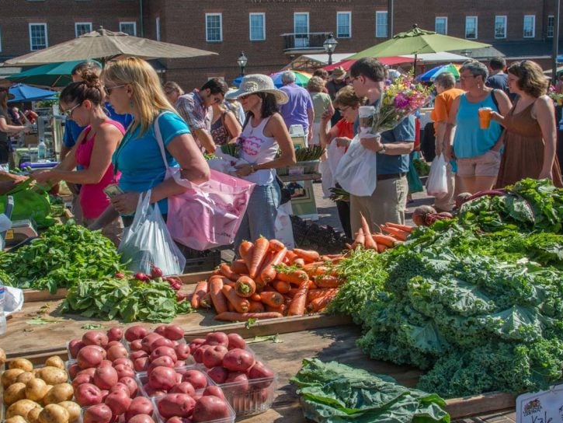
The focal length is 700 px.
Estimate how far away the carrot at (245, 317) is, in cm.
340.2
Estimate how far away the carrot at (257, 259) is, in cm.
387.8
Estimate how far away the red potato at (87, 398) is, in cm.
233.8
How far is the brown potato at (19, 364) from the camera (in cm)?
267.0
